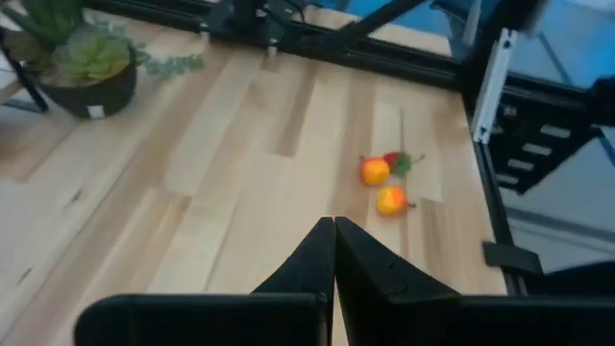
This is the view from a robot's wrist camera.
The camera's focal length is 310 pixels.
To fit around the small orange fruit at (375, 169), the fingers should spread 1.3 in.
